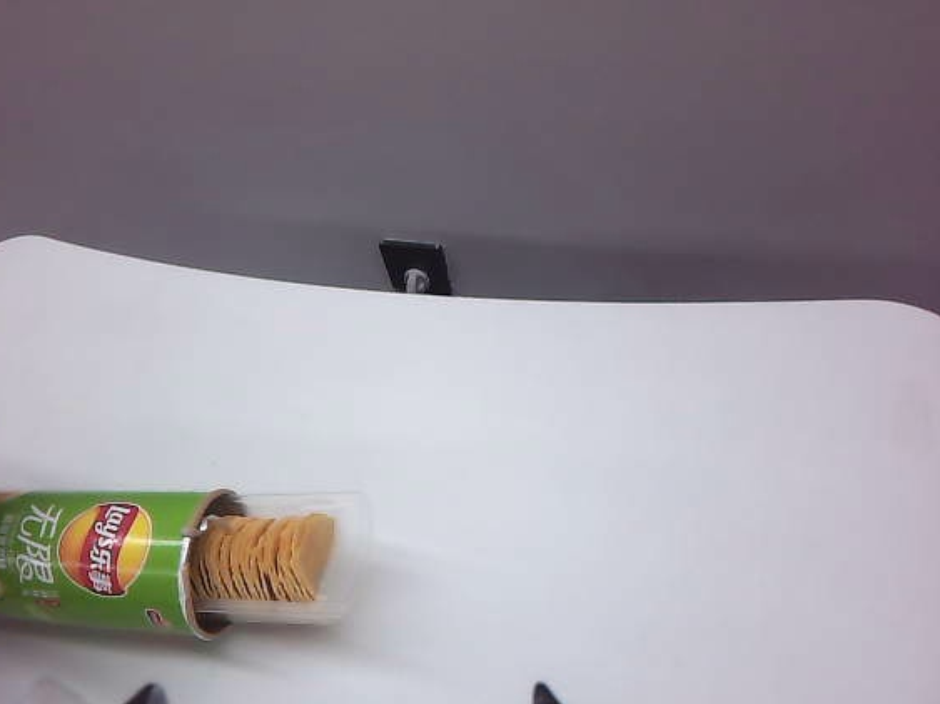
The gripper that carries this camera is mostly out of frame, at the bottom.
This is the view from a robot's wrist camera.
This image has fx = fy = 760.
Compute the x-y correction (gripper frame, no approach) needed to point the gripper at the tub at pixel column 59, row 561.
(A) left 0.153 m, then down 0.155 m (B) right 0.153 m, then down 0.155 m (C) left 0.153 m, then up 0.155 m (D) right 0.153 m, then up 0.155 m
A
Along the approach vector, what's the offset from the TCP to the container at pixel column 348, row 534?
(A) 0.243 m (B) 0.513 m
A
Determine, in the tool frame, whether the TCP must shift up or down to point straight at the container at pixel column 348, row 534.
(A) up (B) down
B
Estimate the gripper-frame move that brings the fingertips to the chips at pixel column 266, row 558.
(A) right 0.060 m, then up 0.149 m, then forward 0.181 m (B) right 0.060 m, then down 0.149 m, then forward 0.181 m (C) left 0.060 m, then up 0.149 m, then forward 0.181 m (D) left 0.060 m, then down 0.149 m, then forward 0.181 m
D
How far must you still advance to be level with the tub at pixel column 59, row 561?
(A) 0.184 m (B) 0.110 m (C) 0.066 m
A
